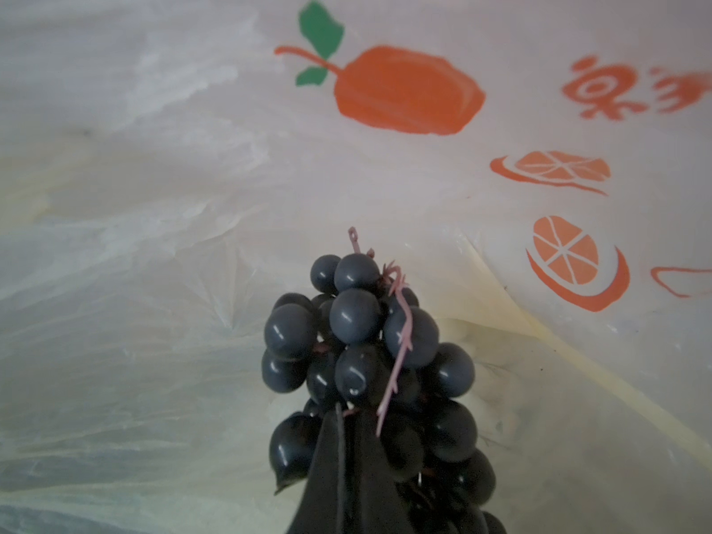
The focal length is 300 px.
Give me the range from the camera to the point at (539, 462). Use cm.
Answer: Roughly 17.9 centimeters.
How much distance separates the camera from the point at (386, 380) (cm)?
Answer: I'd estimate 9.1 centimeters.
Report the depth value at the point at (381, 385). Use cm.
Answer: Looks like 9.0 centimeters.
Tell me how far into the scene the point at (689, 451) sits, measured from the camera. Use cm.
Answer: Depth: 15.9 centimeters.
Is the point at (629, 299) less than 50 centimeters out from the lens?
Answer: Yes
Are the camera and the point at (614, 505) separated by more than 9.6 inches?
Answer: No
